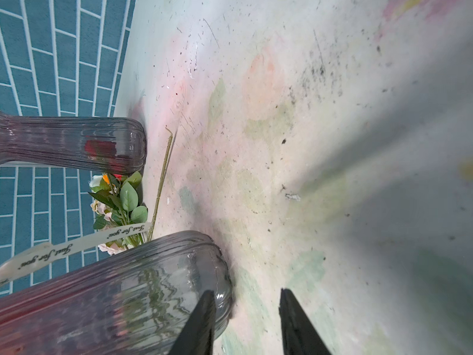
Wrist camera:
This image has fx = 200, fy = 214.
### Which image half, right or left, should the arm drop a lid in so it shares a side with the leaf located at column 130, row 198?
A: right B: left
B

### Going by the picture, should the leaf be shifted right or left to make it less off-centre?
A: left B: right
B

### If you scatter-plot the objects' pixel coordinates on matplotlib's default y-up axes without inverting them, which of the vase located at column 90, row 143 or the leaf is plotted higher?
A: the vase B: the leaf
B

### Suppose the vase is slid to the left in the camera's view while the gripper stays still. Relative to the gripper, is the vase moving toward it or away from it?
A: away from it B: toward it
A

